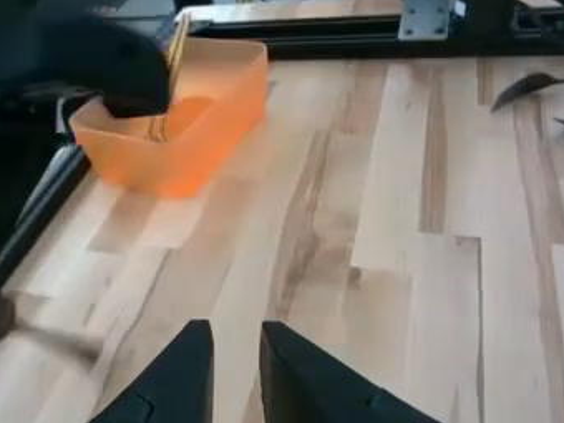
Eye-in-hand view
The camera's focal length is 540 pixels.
**Question:** How far does the spot at 125,345 lie from the point of view of this shot?
**Answer:** Approx. 14.2 inches

**Question:** From where this photo was taken, how far away is the spot at 131,198?
**Answer:** Approx. 19.2 inches

**Question:** What's the camera depth reading for the spot at 554,168?
**Answer:** Approx. 18.6 inches

**Question:** Give me the depth of the spot at 466,179.
**Answer:** Approx. 18.5 inches

**Question:** the depth at the spot at 60,42?
**Answer:** Approx. 6.4 inches

**Question:** how far past the spot at 286,228 is the spot at 317,135, depth-wise
**Answer:** Approx. 3.8 inches

